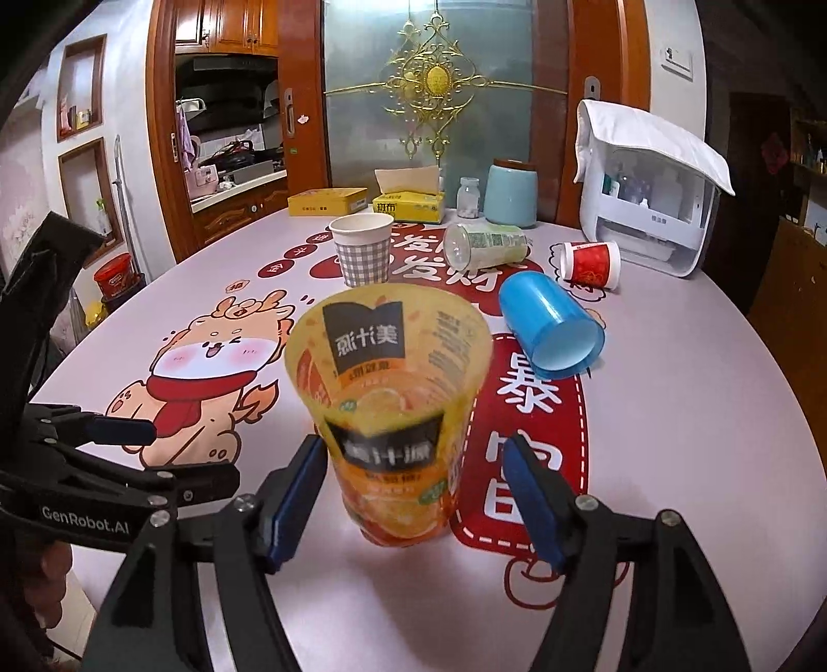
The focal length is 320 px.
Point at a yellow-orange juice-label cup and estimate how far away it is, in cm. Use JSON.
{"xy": [388, 365], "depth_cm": 13.7}
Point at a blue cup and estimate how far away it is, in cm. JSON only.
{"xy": [561, 339], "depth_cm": 23.8}
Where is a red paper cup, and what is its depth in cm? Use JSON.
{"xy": [593, 264], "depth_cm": 35.8}
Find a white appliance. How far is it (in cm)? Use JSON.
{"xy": [618, 143], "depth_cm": 32.9}
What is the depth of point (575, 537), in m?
0.066
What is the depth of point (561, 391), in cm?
24.5
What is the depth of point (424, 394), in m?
0.136
